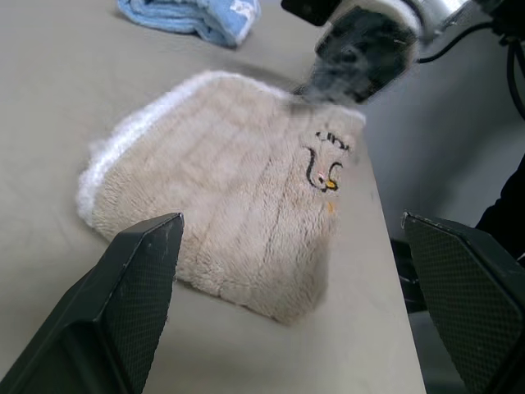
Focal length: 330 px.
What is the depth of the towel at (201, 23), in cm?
37.0
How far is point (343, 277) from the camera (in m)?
0.161
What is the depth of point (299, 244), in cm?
16.3
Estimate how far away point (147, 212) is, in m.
0.141
